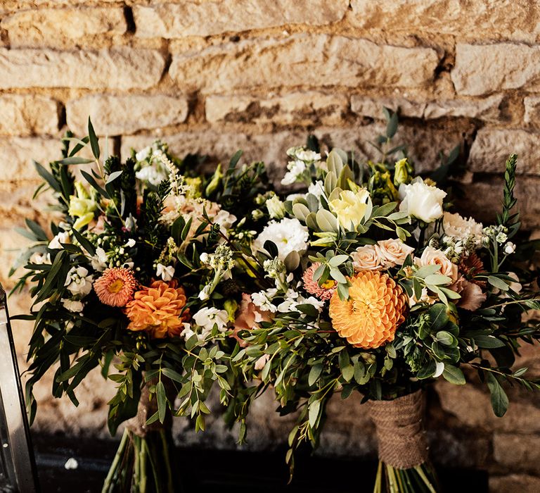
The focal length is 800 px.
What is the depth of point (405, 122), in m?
1.246
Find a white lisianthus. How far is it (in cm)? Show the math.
Pixel: (284, 237)
Opposite edges: (254, 239), (309, 236)
Size in the image = sqrt((309 - 254)^2 + (239 - 236)^2) = 55 px
Actual size ≈ 7.1 cm
Depth = focal length * actual size / size in the image = 800 * 7.1 / 55 = 103.3 cm
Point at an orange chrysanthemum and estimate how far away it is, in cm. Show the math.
Pixel: (369, 310)
Opposite edges: (346, 339), (393, 279)
Size in the image = sqrt((393 - 346)^2 + (339 - 279)^2) = 76 px
Actual size ≈ 9.2 cm
Depth = focal length * actual size / size in the image = 800 * 9.2 / 76 = 96.8 cm
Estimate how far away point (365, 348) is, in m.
1.010
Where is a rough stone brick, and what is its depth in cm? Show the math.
Pixel: (302, 63)
Opposite edges: (169, 70), (437, 61)
Size in the image = sqrt((437 - 169)^2 + (70 - 61)^2) = 268 px
Actual size ≈ 41.5 cm
Depth = focal length * actual size / size in the image = 800 * 41.5 / 268 = 123.9 cm
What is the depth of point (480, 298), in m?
1.005
